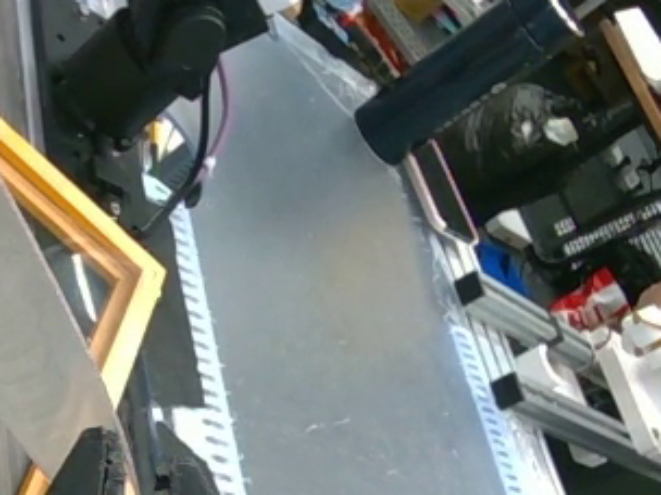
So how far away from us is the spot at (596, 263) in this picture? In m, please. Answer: 4.051
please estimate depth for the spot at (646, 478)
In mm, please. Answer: 1102
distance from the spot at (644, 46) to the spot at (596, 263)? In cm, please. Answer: 119.9
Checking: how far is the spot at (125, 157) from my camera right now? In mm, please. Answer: 583
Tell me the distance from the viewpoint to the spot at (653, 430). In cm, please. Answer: 106.0
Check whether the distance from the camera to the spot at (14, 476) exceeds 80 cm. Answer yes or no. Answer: no
